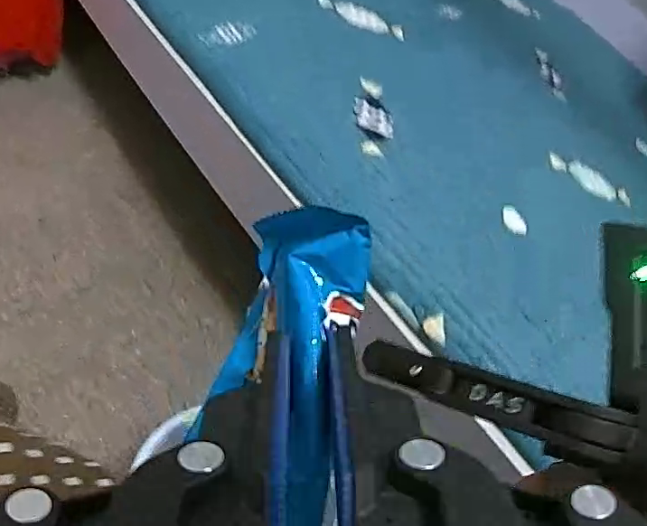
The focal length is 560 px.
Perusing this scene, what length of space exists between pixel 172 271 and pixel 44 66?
62.9 centimetres

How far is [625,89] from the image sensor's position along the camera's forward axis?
118.7 cm

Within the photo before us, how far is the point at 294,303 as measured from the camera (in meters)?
0.13

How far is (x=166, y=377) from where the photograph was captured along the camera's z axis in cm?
90.7

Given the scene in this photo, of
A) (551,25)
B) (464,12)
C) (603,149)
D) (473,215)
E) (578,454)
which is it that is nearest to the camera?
(578,454)

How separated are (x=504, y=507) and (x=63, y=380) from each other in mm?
907

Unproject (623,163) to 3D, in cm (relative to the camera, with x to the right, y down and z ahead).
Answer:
(58.7, -18.1, 96.0)

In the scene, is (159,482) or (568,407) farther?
(568,407)

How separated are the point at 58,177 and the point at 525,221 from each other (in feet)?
2.93

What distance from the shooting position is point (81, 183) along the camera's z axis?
105.9 cm

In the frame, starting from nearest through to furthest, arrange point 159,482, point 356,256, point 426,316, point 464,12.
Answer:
point 159,482, point 356,256, point 426,316, point 464,12

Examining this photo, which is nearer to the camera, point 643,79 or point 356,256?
point 356,256

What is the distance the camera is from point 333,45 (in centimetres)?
86.1

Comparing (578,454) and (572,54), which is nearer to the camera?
(578,454)

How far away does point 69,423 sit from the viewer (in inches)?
31.56

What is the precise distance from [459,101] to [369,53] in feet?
0.56

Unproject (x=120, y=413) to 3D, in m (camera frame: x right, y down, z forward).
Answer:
(-0.328, 0.252, 0.846)

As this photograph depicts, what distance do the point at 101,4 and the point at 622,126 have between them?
1096mm

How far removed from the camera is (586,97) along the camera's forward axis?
1.07m

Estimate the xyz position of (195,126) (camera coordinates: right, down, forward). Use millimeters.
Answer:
(-189, -201, 788)

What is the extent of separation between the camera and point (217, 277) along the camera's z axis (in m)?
1.05

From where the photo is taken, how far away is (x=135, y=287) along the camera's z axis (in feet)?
3.21

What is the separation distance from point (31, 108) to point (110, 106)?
0.634 ft
